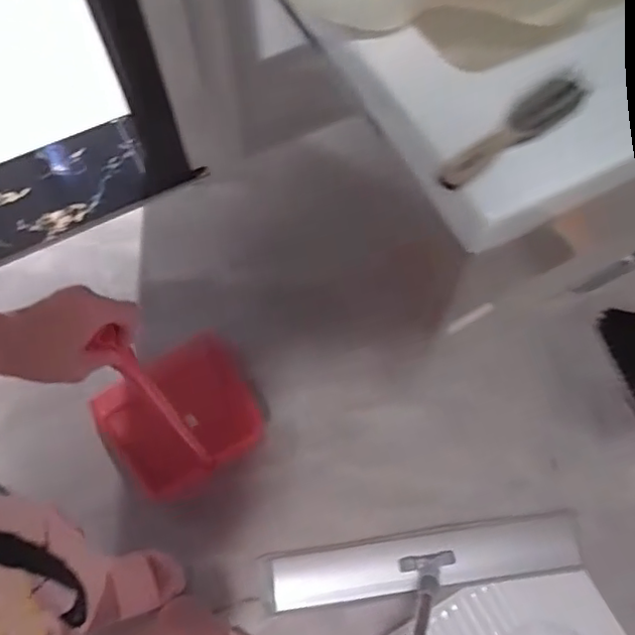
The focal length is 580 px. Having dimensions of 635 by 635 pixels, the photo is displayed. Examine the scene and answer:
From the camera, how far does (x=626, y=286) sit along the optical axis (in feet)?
3.616

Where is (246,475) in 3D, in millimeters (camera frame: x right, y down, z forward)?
(-140, 312, 1152)

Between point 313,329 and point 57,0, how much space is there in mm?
1381

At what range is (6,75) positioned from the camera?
1.928m

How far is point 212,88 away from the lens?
1.239 metres

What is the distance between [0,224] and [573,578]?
1.450 m

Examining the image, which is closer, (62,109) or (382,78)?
(382,78)

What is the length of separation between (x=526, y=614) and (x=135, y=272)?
1042 millimetres

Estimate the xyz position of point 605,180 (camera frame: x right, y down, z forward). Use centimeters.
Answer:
(23.6, -11.2, 47.9)

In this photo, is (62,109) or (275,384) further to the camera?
(62,109)

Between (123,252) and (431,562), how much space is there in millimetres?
904

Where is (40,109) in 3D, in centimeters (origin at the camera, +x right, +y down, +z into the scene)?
(-97.2, -73.1, 204.9)

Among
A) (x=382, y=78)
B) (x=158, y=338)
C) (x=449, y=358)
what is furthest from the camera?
(x=158, y=338)

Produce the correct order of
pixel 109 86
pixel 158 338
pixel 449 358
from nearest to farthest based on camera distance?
pixel 449 358, pixel 158 338, pixel 109 86

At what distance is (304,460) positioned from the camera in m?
1.161

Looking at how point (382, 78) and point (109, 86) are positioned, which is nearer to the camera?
point (382, 78)

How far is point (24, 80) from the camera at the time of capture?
1961 millimetres

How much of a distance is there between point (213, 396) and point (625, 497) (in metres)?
0.847

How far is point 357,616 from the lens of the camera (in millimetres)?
1054

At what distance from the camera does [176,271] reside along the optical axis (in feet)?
4.606

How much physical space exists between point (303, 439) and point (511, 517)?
427 millimetres

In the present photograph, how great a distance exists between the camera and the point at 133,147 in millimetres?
1452

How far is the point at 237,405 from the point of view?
107.9 cm
